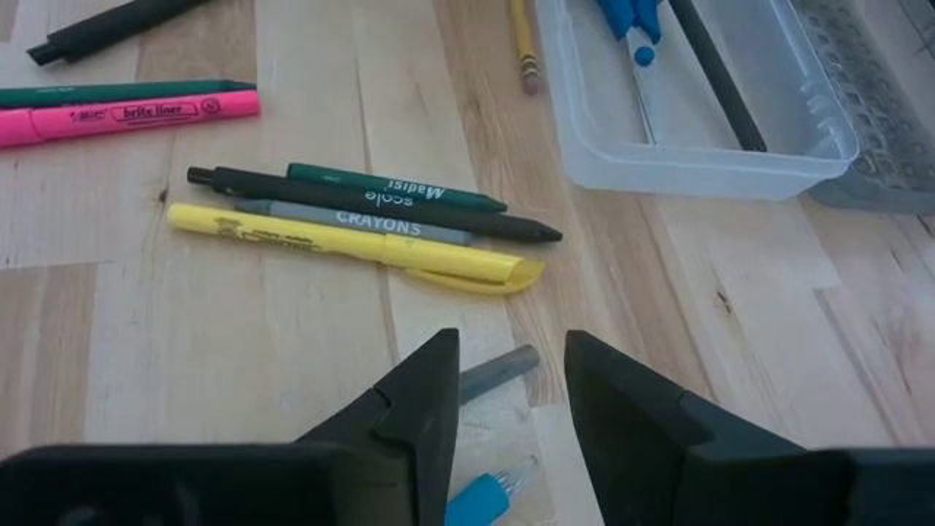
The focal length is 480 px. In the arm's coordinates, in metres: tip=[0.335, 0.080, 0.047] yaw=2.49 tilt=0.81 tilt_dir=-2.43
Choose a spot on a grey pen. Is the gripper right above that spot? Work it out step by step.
Grey pen: pixel (497, 371)
Spot straight below the gripper: (459, 395)
Offset right in the image ≈ 0.013 m
Offset up in the image ≈ 0.008 m
Image right, in the arm's axes = (cos(yaw), sin(yaw)) = (cos(2.49), sin(2.49)) = (-0.795, 0.606)
Image up, in the arm's axes = (-sin(yaw), cos(yaw)) = (-0.606, -0.795)
Move = offset right × image right + offset up × image up = 0.013 × (-0.795, 0.606) + 0.008 × (-0.606, -0.795) = (-0.015, 0.002) m
Goal = tip + move = (0.335, 0.080) + (-0.015, 0.002) = (0.320, 0.082) m
Distance to move = √((-0.015)² + 0.002²) = 0.015 m
Lined up (within 0.02 m)? 0.015 < 0.02, so yes
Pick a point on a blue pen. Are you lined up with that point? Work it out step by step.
Blue pen: pixel (490, 490)
Spot straight below the gripper: (459, 395)
Offset right in the image ≈ 0.009 m
Offset up in the image ≈ -0.031 m
Image right, in the arm's axes = (cos(yaw), sin(yaw)) = (cos(2.49), sin(2.49)) = (-0.795, 0.606)
Image up, in the arm's axes = (-sin(yaw), cos(yaw)) = (-0.606, -0.795)
Move = offset right × image right + offset up × image up = 0.009 × (-0.795, 0.606) + (-0.031) × (-0.606, -0.795) = (0.012, 0.030) m
Goal = tip + move = (0.335, 0.080) + (0.012, 0.030) = (0.347, 0.110) m
Distance to move = √(0.012² + 0.030²) = 0.032 m
Lined up (within 0.02 m)? 0.032 ≥ 0.02, so no
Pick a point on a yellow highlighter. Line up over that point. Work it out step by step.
Yellow highlighter: pixel (352, 241)
Spot straight below the gripper: (459, 395)
Offset right in the image ≈ -0.043 m
Offset up in the image ≈ 0.051 m
Image right, in the arm's axes = (cos(yaw), sin(yaw)) = (cos(2.49), sin(2.49)) = (-0.795, 0.606)
Image up, in the arm's axes = (-sin(yaw), cos(yaw)) = (-0.606, -0.795)
Move = offset right × image right + offset up × image up = -0.043 × (-0.795, 0.606) + 0.051 × (-0.606, -0.795) = (0.003, -0.067) m
Goal = tip + move = (0.335, 0.080) + (0.003, -0.067) = (0.338, 0.013) m
Distance to move = √(0.003² + (-0.067)²) = 0.067 m
Lined up already (within 0.02 m)? 0.067 ≥ 0.02, so no
